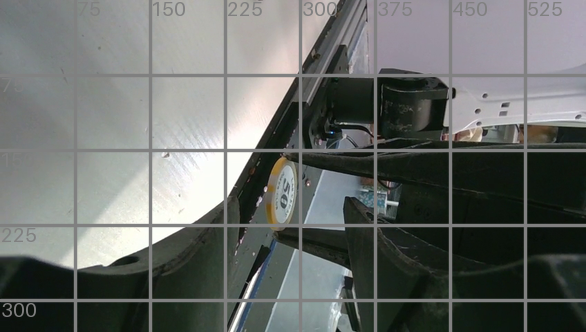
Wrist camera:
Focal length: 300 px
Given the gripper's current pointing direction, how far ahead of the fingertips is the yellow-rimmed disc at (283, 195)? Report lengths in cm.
0.7 centimetres
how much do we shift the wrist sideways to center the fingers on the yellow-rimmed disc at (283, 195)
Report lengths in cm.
left by 0.5 centimetres
